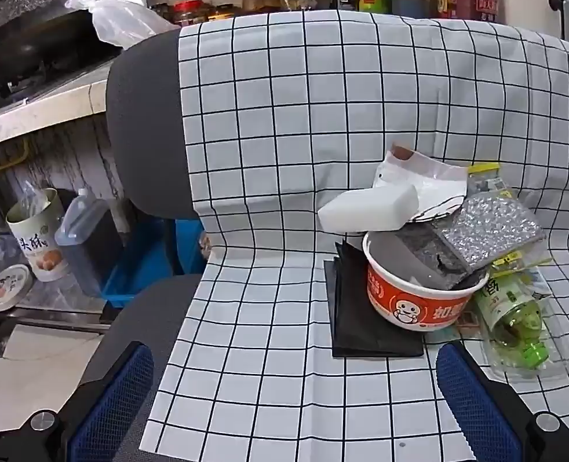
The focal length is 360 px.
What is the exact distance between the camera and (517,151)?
0.436 metres

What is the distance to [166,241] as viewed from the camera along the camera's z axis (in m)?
0.546

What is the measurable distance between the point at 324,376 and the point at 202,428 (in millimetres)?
141

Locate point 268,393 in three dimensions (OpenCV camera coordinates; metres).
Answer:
(-0.018, 0.171, 0.351)

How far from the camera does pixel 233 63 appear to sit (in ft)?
1.383

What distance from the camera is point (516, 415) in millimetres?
67

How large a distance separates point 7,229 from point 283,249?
4.415 feet

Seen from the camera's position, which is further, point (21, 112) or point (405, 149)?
point (21, 112)

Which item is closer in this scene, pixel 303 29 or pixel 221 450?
pixel 221 450

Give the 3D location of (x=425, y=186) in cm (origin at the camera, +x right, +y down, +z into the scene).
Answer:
(17.9, -5.8, 42.8)

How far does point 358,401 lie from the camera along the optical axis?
32.7 cm

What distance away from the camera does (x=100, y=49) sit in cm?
77.2

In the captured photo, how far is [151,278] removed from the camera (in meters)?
0.996

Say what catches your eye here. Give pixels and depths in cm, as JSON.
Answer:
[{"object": "silver padded pouch", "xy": [493, 232], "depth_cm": 34.4}, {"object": "flat black sheet", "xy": [351, 322], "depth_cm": 36.0}, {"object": "white foam block", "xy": [368, 209], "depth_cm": 37.4}, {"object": "checked cloth", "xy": [267, 154], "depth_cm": 45.5}, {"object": "red paper bowl", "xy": [415, 292], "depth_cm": 31.3}, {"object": "green bottle", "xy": [516, 316], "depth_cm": 32.5}]

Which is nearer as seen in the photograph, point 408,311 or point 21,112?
point 408,311

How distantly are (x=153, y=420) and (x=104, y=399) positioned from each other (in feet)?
0.985

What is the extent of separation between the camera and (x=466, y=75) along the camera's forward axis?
40.3cm

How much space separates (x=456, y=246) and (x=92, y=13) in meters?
0.765
